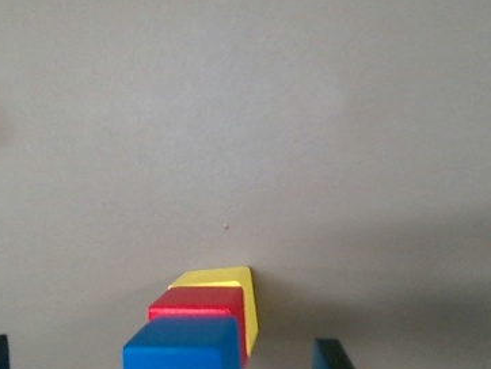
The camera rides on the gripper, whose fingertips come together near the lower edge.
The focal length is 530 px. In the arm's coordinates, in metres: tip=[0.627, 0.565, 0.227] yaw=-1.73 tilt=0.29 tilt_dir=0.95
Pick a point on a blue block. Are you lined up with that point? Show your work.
Blue block: pixel (181, 362)
Spot straight below the gripper: (266, 246)
Error right in the image ≈ -0.017 m
Error up in the image ≈ -0.029 m
Image right, in the arm's axes = (cos(yaw), sin(yaw)) = (cos(-1.73), sin(-1.73)) = (-0.159, -0.987)
Image up, in the arm's axes = (-sin(yaw), cos(yaw)) = (0.987, -0.159)
Move = error right * image right + error up * image up = -0.017 * (-0.159, -0.987) + (-0.029) * (0.987, -0.159) = (-0.026, 0.021) m
New position = tip + move = (0.627, 0.565) + (-0.026, 0.021) = (0.601, 0.586) m
Distance to move = sqrt((-0.026)^2 + 0.021^2) = 0.033 m
Lined up (within 0.02 m)? 0.033 >= 0.02, so no
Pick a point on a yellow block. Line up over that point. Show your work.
Yellow block: pixel (235, 276)
Spot straight below the gripper: (266, 246)
Error right in the image ≈ -0.018 m
Error up in the image ≈ -0.016 m
Image right, in the arm's axes = (cos(yaw), sin(yaw)) = (cos(-1.73), sin(-1.73)) = (-0.159, -0.987)
Image up, in the arm's axes = (-sin(yaw), cos(yaw)) = (0.987, -0.159)
Move = error right * image right + error up * image up = -0.018 * (-0.159, -0.987) + (-0.016) * (0.987, -0.159) = (-0.013, 0.020) m
New position = tip + move = (0.627, 0.565) + (-0.013, 0.020) = (0.614, 0.585) m
Distance to move = sqrt((-0.013)^2 + 0.020^2) = 0.024 m
Lined up already (within 0.02 m)? 0.024 >= 0.02, so no
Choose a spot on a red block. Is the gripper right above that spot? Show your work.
Red block: pixel (181, 301)
Spot straight below the gripper: (266, 246)
Error right in the image ≈ -0.037 m
Error up in the image ≈ -0.019 m
Image right, in the arm's axes = (cos(yaw), sin(yaw)) = (cos(-1.73), sin(-1.73)) = (-0.159, -0.987)
Image up, in the arm's axes = (-sin(yaw), cos(yaw)) = (0.987, -0.159)
Move = error right * image right + error up * image up = -0.037 * (-0.159, -0.987) + (-0.019) * (0.987, -0.159) = (-0.013, 0.040) m
New position = tip + move = (0.627, 0.565) + (-0.013, 0.040) = (0.614, 0.605) m
Distance to move = sqrt((-0.013)^2 + 0.040^2) = 0.042 m
Lined up (within 0.02 m)? 0.042 >= 0.02, so no
